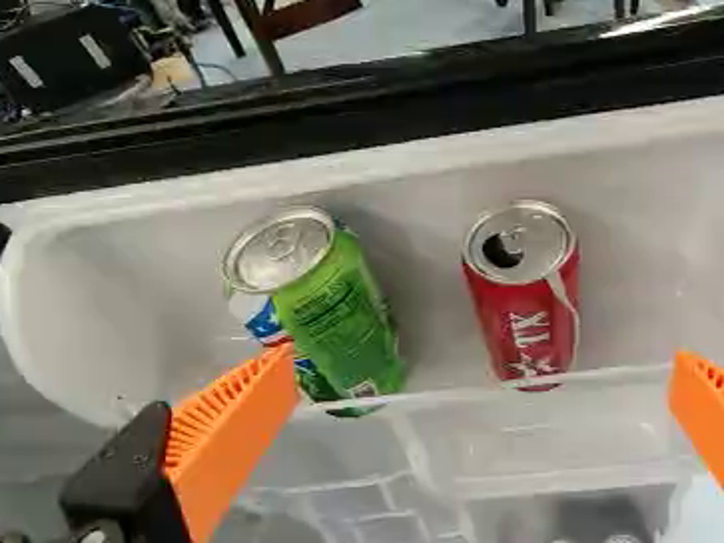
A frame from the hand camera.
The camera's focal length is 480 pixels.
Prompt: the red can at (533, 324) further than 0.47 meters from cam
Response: no

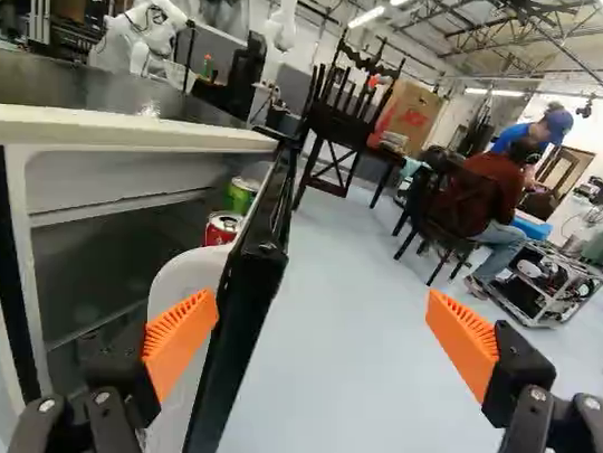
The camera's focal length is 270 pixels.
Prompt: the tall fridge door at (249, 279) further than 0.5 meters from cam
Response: no

